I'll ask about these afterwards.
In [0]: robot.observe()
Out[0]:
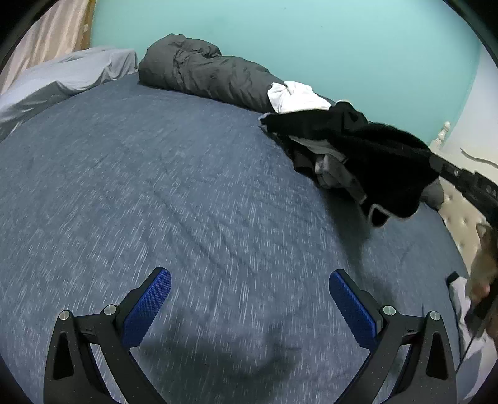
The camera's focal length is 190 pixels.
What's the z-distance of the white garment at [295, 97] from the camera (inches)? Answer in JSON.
{"answer_in": 23.0}

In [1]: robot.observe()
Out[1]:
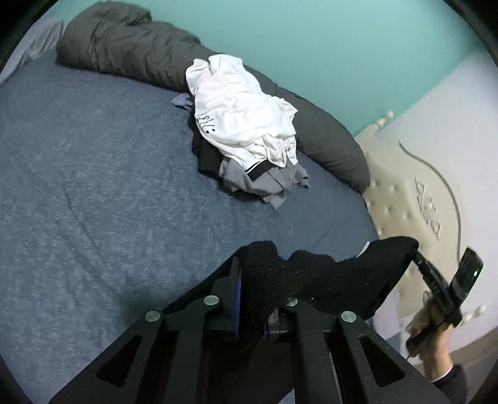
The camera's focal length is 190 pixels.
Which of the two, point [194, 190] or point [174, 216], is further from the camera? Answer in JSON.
{"answer": "point [194, 190]"}

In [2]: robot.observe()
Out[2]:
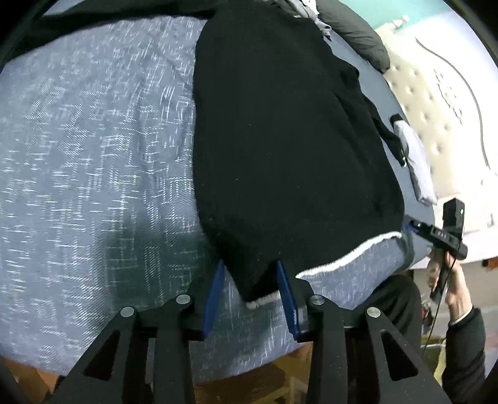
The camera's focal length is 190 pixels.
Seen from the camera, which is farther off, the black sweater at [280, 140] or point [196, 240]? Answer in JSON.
{"answer": "black sweater at [280, 140]"}

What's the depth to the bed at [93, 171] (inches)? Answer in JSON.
{"answer_in": 3.9}

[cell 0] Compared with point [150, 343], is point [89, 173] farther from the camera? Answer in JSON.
{"answer": true}

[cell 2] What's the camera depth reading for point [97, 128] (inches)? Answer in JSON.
{"answer_in": 4.1}

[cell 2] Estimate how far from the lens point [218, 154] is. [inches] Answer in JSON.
{"answer_in": 5.8}

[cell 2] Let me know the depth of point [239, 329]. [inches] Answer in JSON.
{"answer_in": 5.1}

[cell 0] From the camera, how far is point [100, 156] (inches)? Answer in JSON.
{"answer_in": 12.1}

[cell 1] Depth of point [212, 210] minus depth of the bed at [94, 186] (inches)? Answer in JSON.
{"answer_in": 6.2}

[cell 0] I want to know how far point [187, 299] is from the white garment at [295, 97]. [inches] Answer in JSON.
{"answer_in": 27.0}

